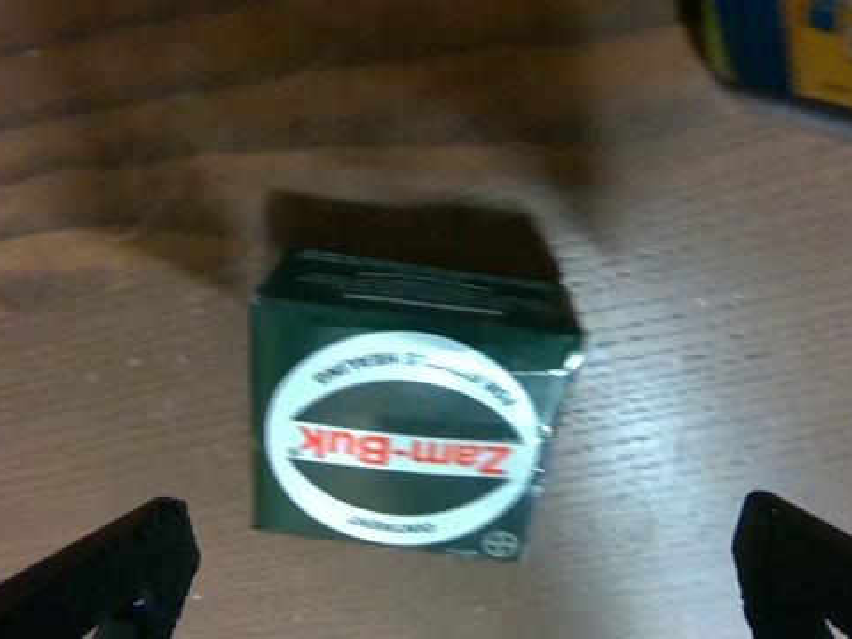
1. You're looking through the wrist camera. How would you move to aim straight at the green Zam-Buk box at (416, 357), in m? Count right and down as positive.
[-0.005, -0.019]
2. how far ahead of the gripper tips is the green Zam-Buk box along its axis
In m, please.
0.022
